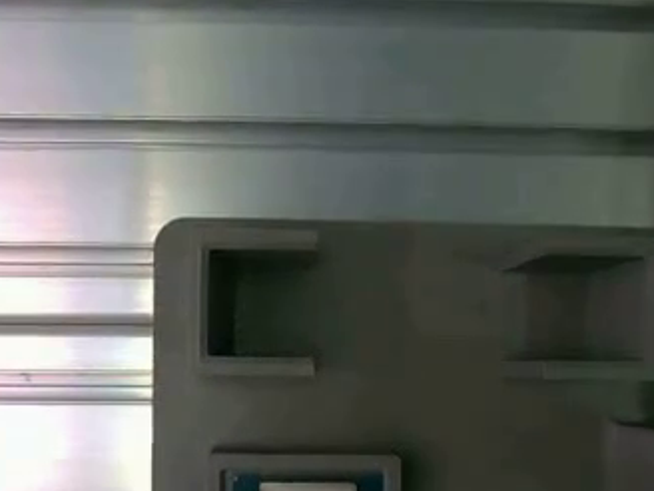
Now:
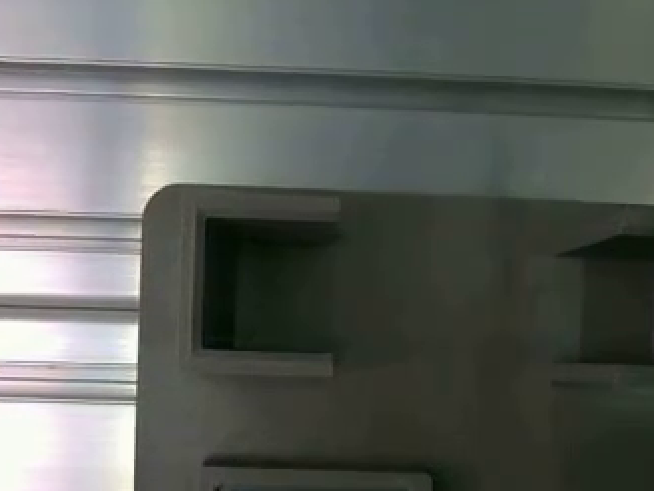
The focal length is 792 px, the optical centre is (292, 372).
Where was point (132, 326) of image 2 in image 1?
[146, 338]
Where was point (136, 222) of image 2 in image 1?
[148, 250]
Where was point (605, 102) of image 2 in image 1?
[542, 140]
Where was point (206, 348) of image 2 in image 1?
[211, 355]
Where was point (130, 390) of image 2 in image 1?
[145, 392]
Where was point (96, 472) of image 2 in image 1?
[115, 461]
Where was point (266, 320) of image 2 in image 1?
[259, 330]
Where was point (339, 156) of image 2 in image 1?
[318, 191]
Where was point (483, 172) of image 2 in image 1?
[440, 201]
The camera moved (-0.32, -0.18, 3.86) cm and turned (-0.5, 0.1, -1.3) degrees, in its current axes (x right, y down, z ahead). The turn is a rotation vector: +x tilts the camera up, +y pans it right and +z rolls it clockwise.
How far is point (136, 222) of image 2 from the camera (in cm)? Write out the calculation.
Match in image 1: (148, 250)
Lens distortion: small
Corrected for the turn = (148, 250) rotated by (0.5, -0.1, 1.3) degrees = (149, 240)
Disparity in y = 240 − 222 = 18 px
Pixels from centre = 240 − 372 = -132 px
Depth = (focal length × move down − pixels from centre × move ahead) ÷ disparity = (792 × (-0.18) − (-132) × 3.86) ÷ 18 = (-142.56 − (-509.52)) ÷ 18 = 366.96 ÷ 18 = 20.4 cm
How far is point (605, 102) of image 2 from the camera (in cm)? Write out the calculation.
Match in image 1: (542, 140)
Lens distortion: small
Corrected for the turn = (542, 140) rotated by (0.5, -0.1, 1.3) degrees = (546, 138)
Disparity in x = 546 − 605 = -59 px
Pixels from centre = 546 − 292 = 254 px
Depth = (focal length × move right − pixels from centre × move ahead) ÷ disparity = (792 × (-0.32) − 254 × 3.86) ÷ (-59) = (-253.44 − 980.44) ÷ (-59) = -1233.88 ÷ (-59) = 20.9 cm
